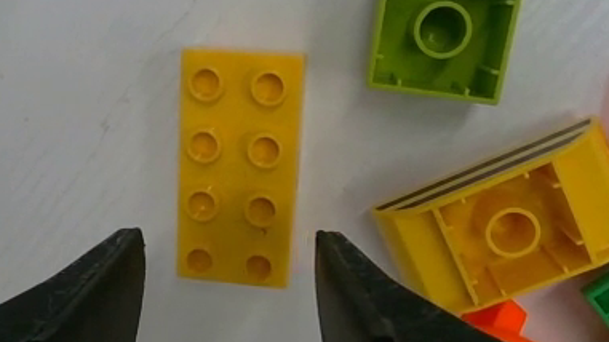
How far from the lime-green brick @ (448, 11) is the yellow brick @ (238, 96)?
I'd say 5.6 centimetres.

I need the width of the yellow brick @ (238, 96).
About 3.1 centimetres.

